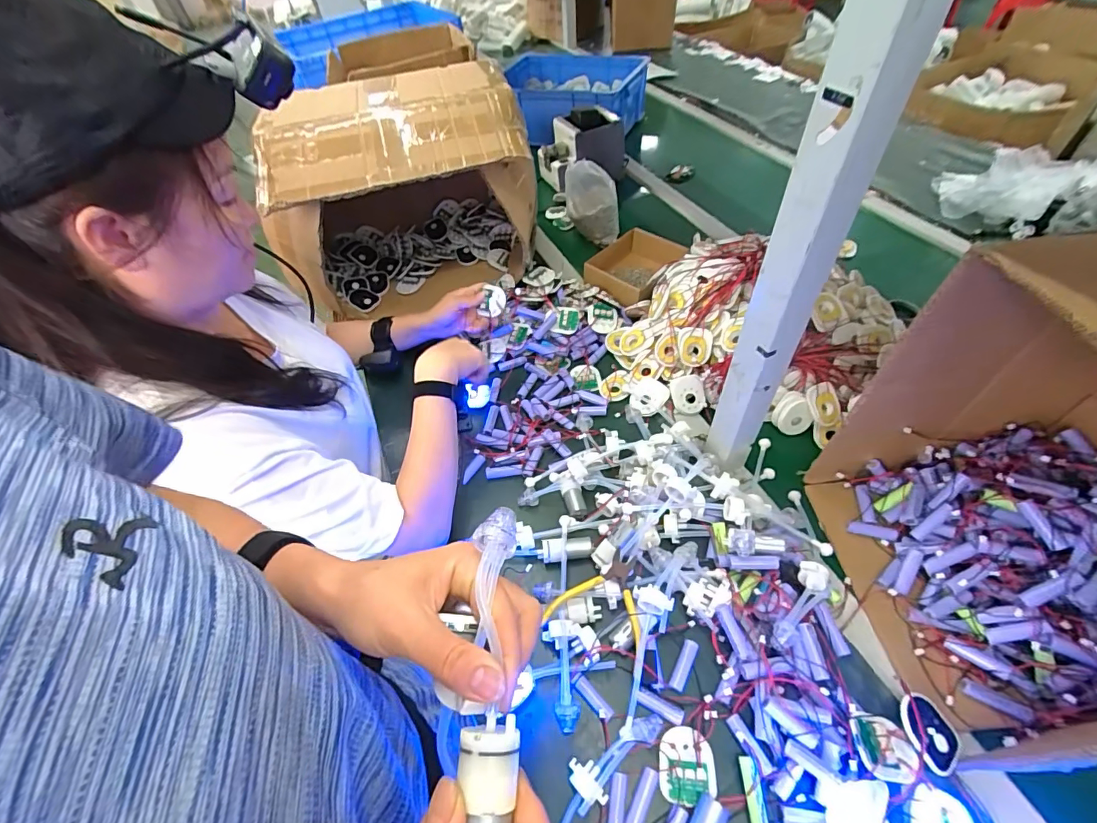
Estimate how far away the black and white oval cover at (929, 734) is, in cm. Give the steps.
Opposite edges: (906, 694), (954, 770)
Real size ≈ 8.1 cm
Apparent size = sqrt((954 - 906)^2 + (770 - 694)^2) = 90 px
Focal length ≈ 480 px
Depth = focal length * real size / apparent size = 480 * 8.1 / 90 = 43.2 cm
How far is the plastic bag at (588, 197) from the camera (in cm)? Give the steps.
Opposite edges: (588, 160), (594, 244)
Real size ≈ 18.2 cm
Apparent size = sqrt((594 - 588)^2 + (244 - 160)^2) = 84 px
Depth = focal length * real size / apparent size = 480 * 18.2 / 84 = 104.0 cm
